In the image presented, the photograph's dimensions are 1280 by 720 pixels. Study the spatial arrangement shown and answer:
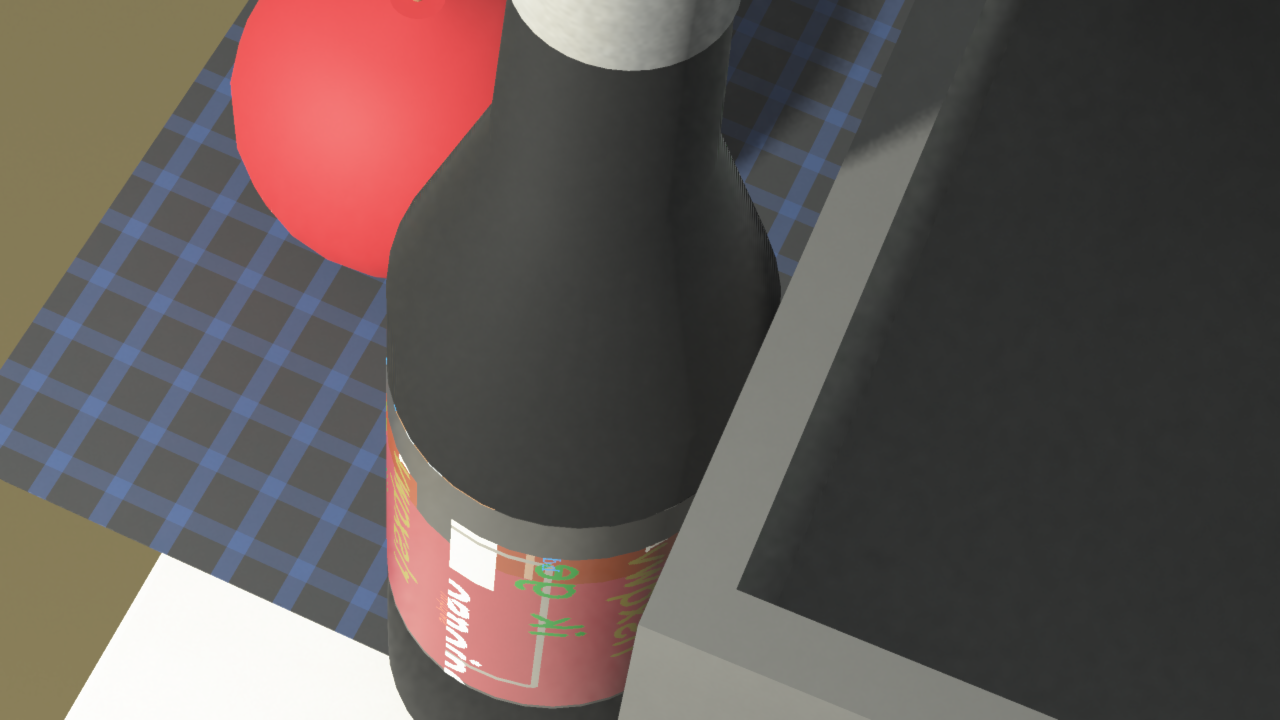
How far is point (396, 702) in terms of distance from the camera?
496mm

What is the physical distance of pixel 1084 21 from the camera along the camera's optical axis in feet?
1.932

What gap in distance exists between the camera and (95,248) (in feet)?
1.770

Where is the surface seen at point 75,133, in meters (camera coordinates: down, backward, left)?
(-0.138, -1.542, 0.343)

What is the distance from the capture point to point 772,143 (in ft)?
1.862

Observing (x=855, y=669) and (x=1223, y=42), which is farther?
(x=1223, y=42)

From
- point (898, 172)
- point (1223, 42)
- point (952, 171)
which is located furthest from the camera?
point (1223, 42)

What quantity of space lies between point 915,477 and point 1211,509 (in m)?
0.062

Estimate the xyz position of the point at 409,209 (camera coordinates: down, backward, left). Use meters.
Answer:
(-0.023, -0.384, 0.035)

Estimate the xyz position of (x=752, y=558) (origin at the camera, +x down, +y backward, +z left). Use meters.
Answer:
(0.026, -0.338, -0.015)

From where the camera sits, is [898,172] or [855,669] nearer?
[855,669]

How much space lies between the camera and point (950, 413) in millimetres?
535

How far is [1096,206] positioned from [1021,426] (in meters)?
0.060

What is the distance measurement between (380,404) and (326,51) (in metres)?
0.078

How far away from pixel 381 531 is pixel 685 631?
198mm

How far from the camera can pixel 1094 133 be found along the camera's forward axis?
1.881ft

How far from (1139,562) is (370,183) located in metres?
0.175

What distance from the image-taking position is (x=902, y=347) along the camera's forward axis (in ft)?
1.777

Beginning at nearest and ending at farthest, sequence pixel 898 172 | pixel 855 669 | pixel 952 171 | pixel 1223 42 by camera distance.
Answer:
pixel 855 669 < pixel 898 172 < pixel 952 171 < pixel 1223 42

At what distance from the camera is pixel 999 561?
0.519 metres

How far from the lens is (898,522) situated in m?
0.521

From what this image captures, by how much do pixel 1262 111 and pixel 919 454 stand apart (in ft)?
0.410

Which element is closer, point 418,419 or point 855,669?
point 855,669
